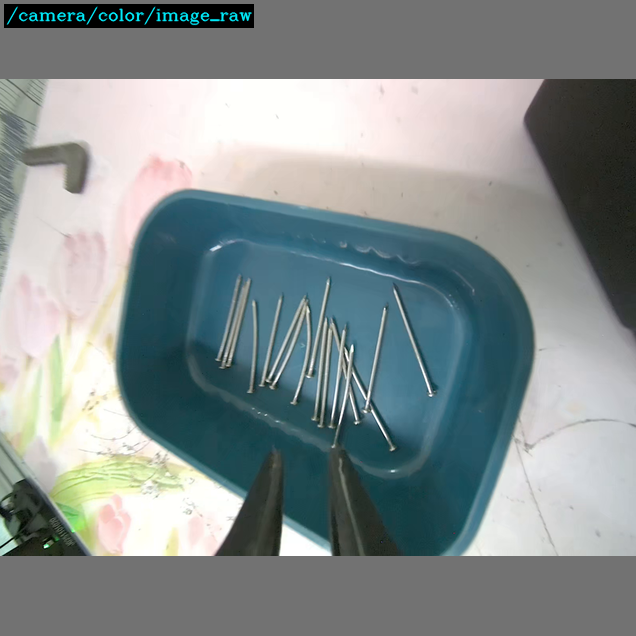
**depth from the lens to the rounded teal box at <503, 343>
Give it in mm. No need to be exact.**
~130 mm

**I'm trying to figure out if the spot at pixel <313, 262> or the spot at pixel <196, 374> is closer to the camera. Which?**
the spot at pixel <313, 262>

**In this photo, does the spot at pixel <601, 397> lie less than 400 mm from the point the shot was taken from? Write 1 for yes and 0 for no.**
1

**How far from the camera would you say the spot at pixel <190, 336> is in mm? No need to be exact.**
~243 mm

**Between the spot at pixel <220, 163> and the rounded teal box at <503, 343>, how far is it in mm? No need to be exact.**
~250 mm

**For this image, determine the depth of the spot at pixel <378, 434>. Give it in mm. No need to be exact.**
~199 mm

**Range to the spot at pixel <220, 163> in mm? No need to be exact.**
~236 mm

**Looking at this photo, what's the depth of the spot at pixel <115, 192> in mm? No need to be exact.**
~278 mm

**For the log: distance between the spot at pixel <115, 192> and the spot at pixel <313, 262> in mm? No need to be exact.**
~246 mm

